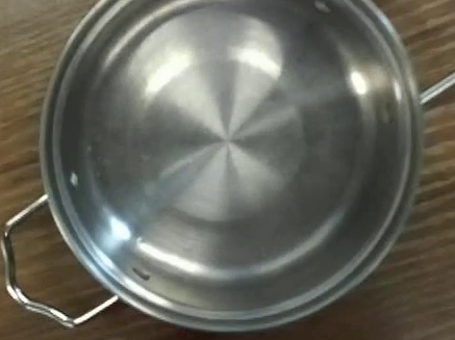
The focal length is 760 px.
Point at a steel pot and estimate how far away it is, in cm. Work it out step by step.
Pixel: (232, 119)
Edges: (40, 133), (421, 143)
Apparent size = sqrt((421 - 40)^2 + (143 - 133)^2) = 381 px
Physical size ≈ 9.9 cm
Depth = focal length * physical size / apparent size = 760 * 9.9 / 381 = 19.7 cm
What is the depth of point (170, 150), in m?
0.221
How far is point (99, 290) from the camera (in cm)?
24.2
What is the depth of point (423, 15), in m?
0.213
